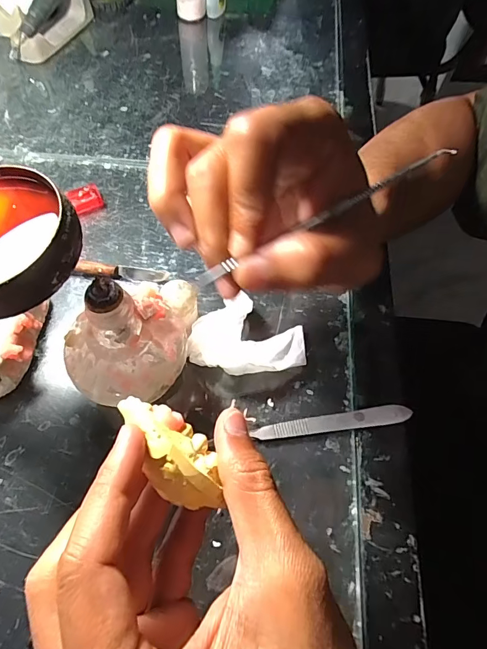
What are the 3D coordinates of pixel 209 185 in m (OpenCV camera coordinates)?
(-0.015, -0.056, 0.160)

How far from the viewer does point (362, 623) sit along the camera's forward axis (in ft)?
0.753

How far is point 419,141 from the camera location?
1.020ft

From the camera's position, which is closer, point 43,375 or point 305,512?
point 305,512

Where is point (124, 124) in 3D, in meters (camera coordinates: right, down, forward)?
(-0.128, -0.214, 0.412)

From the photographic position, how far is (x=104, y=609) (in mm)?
110

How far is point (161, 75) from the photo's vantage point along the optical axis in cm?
45.6

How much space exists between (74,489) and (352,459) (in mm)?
179

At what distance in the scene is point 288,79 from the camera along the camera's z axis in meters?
0.459

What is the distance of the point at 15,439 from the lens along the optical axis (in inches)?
10.14

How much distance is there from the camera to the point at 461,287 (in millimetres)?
1242

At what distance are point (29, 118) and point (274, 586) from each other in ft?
1.585

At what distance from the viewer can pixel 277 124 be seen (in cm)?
14.5

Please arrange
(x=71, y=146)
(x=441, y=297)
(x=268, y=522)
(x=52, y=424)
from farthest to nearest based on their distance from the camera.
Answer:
(x=441, y=297) > (x=71, y=146) > (x=52, y=424) > (x=268, y=522)

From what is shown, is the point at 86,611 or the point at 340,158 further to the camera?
the point at 340,158

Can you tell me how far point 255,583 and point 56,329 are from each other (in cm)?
23.8

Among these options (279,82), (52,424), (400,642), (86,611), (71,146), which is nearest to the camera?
(86,611)

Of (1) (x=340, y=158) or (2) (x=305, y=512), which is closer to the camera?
(1) (x=340, y=158)

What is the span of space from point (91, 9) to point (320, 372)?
1.815 feet

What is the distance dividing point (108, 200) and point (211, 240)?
0.241m

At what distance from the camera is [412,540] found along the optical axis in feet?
0.821

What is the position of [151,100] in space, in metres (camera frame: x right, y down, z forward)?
(-0.104, -0.251, 0.435)

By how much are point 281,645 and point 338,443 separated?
0.523 ft
